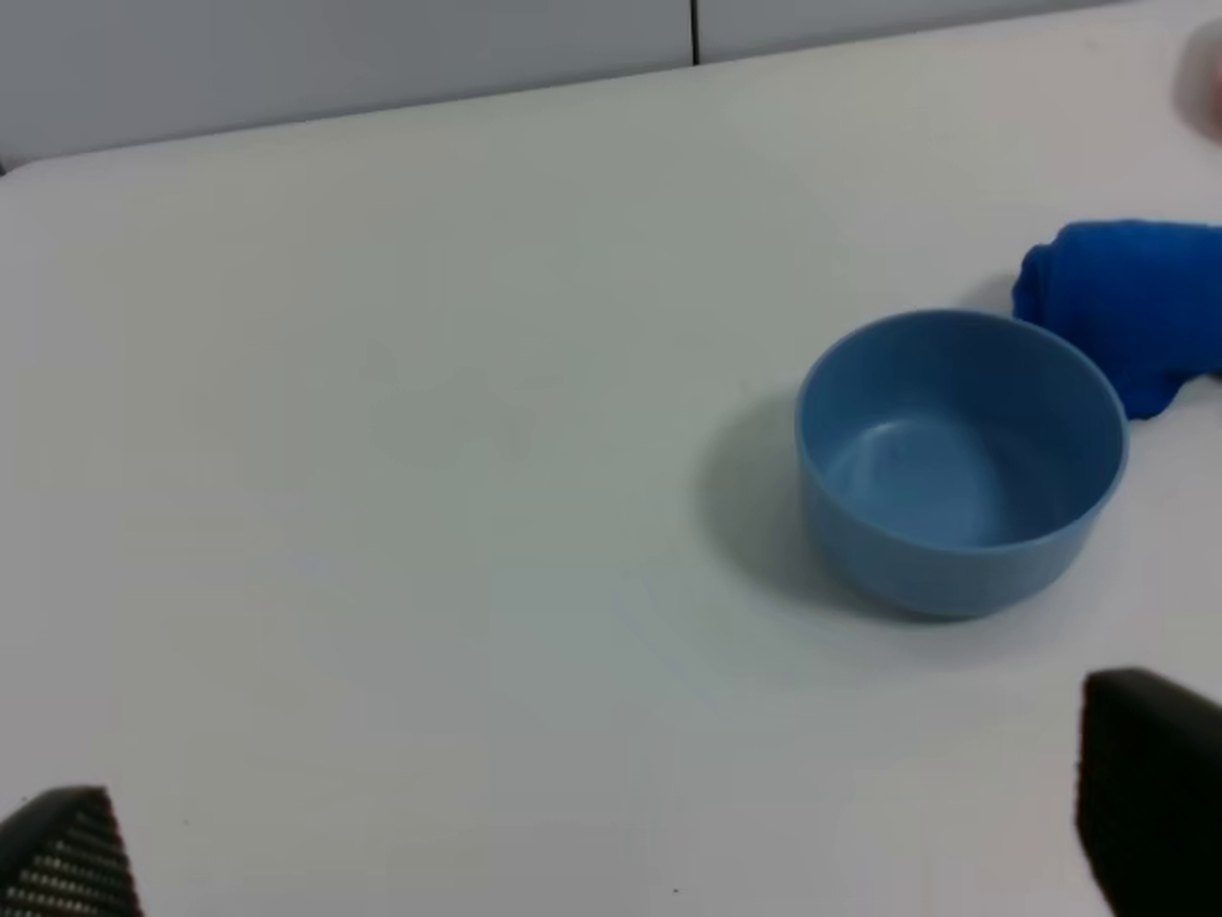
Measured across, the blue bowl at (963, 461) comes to 107mm.
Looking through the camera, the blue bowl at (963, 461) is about 460mm away.
